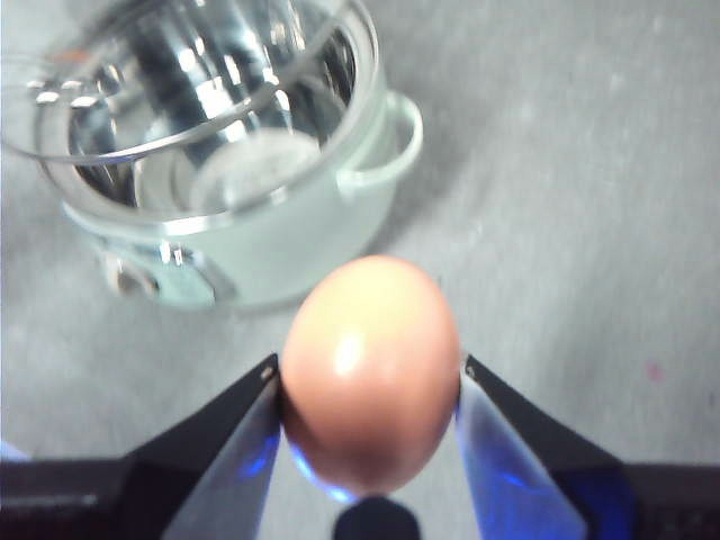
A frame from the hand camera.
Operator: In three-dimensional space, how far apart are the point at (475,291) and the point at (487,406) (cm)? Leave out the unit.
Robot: 30.1
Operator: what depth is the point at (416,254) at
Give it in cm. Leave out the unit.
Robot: 41.8
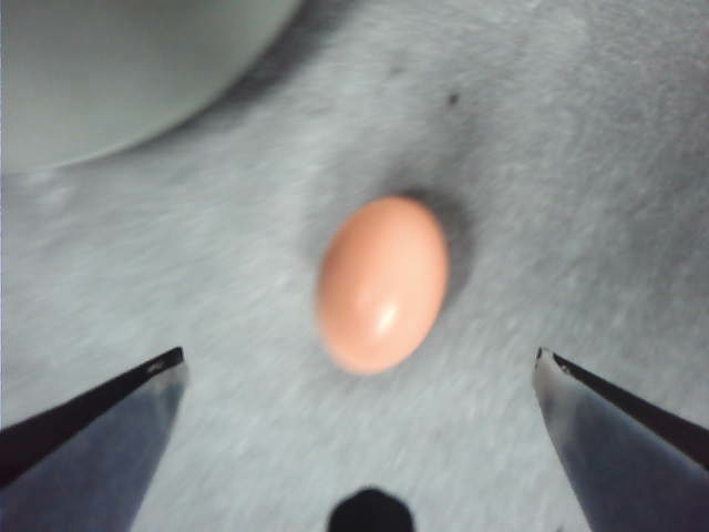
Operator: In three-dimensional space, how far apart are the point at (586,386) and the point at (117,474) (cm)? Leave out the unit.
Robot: 9.8
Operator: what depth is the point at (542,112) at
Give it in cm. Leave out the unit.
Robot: 18.5
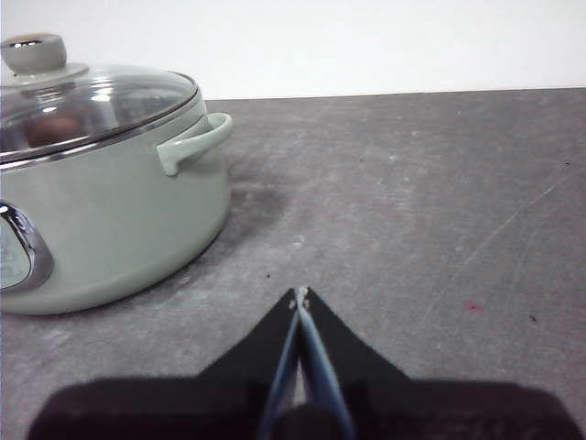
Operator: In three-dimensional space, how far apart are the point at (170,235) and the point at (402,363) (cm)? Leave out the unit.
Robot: 19.4
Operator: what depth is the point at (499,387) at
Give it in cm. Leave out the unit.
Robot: 5.7
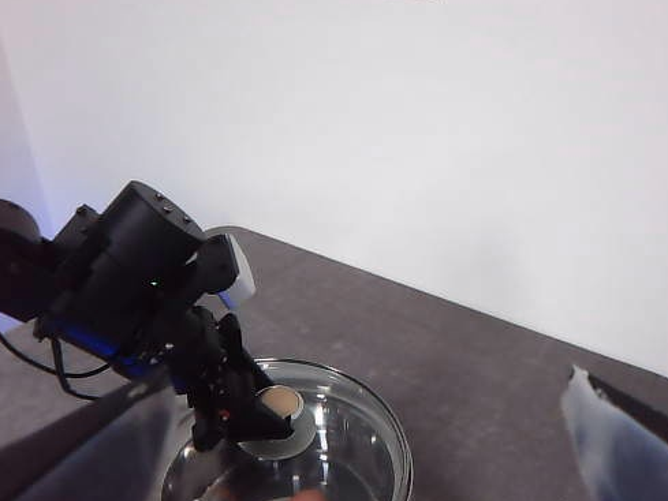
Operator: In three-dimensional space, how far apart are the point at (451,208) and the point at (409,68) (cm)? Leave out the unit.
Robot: 21.3
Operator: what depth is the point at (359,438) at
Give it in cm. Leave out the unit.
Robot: 60.7
